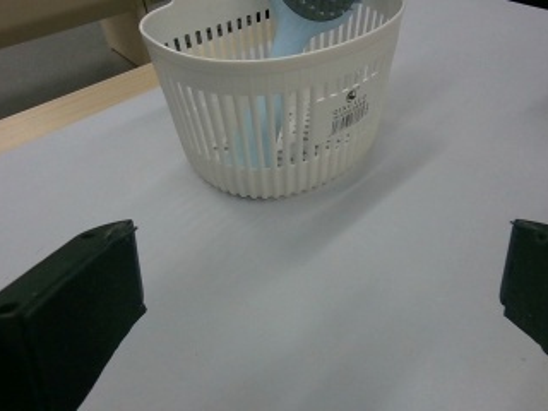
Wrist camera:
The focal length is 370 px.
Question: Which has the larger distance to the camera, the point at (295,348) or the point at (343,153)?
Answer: The point at (343,153).

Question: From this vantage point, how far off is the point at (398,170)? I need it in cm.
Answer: ~27.1 centimeters.

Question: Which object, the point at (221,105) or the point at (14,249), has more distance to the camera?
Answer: The point at (14,249).

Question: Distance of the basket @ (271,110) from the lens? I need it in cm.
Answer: ~19.3 centimeters.

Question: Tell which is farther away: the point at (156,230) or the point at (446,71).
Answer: The point at (446,71).

